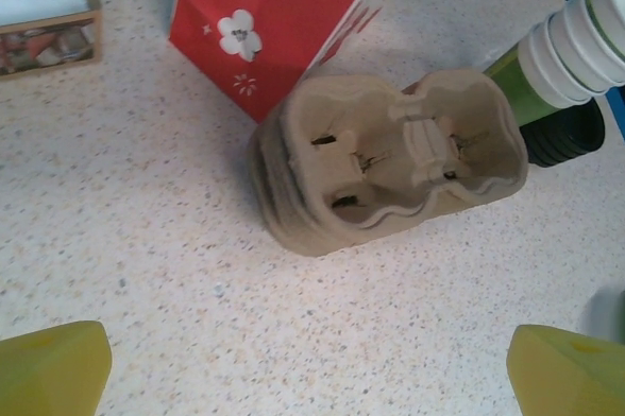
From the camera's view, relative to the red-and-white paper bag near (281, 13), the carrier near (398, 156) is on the right.
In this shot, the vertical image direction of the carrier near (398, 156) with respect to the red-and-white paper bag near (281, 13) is down.
